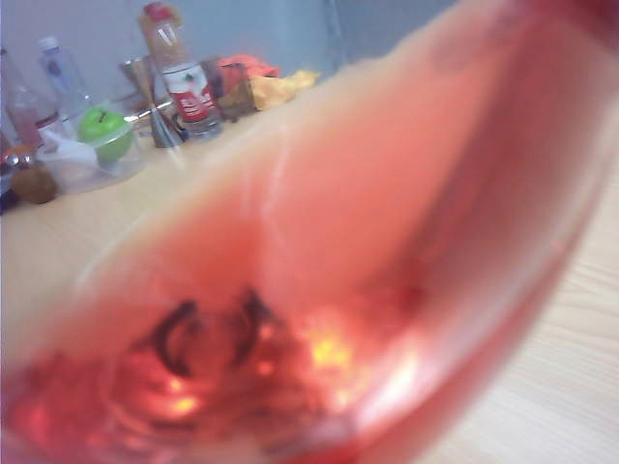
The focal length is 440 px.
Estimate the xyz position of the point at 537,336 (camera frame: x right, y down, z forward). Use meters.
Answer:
(0.133, 0.064, 0.264)

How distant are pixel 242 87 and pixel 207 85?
0.271 feet

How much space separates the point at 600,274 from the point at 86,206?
0.662 metres

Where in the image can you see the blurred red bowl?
(319, 289)

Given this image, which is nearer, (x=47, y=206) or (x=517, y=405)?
(x=517, y=405)

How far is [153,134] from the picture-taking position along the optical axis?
855 mm

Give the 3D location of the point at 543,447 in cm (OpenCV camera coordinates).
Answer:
(10.7, 10.2, 20.8)

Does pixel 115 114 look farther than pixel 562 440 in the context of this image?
Yes

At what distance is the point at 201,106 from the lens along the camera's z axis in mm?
817

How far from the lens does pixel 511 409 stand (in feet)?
0.749

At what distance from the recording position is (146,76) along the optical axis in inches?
32.58

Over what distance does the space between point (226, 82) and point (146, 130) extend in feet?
0.615

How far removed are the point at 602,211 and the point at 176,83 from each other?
0.692 meters

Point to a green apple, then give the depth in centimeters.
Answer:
[106,130], 71.8 centimeters

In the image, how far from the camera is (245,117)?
0.892 metres

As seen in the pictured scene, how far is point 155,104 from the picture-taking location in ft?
2.753

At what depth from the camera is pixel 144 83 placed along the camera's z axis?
32.73 inches

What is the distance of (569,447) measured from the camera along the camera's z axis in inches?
8.04

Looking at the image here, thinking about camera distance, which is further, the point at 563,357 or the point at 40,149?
the point at 40,149
